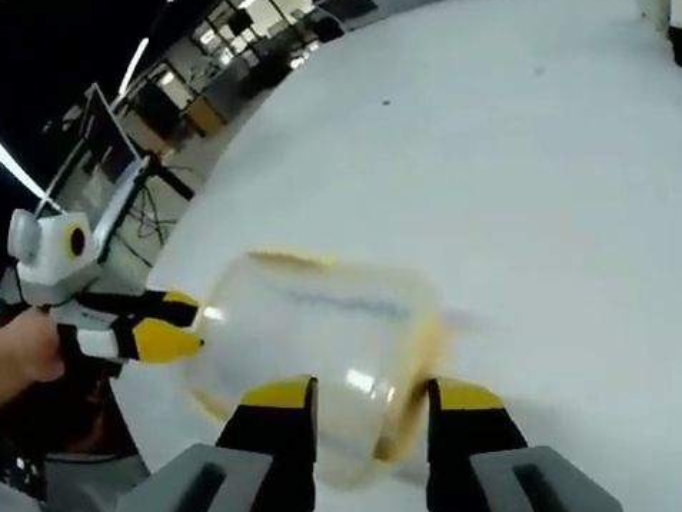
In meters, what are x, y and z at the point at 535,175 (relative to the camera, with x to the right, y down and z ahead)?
(0.155, -0.065, 0.200)

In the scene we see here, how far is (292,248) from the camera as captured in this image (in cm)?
32.3

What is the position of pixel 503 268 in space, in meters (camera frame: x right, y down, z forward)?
(0.109, 0.009, 0.182)

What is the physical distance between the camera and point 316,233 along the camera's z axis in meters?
0.311

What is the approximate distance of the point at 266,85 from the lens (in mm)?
4547

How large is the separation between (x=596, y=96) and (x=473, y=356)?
0.946ft

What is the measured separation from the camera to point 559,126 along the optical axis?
0.205 m

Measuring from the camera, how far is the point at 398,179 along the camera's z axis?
0.938 ft

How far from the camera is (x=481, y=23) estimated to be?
39.9 cm

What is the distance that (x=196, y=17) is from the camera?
3.994 meters

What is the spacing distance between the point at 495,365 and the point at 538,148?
0.187 m

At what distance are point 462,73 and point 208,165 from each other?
394.6 cm

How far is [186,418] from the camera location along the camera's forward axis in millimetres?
281

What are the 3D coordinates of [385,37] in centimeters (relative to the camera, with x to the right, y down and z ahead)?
(9.8, -53.6, 59.7)

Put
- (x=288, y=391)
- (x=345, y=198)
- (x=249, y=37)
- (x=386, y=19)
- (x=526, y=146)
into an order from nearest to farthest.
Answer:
(x=288, y=391) < (x=526, y=146) < (x=345, y=198) < (x=386, y=19) < (x=249, y=37)

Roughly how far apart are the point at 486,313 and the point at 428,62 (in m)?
0.416

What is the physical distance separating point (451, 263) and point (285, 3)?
5984mm

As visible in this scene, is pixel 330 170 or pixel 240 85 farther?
pixel 240 85

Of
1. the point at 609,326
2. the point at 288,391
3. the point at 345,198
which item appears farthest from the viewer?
the point at 345,198

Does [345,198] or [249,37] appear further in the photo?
[249,37]

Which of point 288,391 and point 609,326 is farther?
point 609,326

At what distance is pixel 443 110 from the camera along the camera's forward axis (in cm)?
30.7

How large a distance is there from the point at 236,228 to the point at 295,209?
12.1 cm
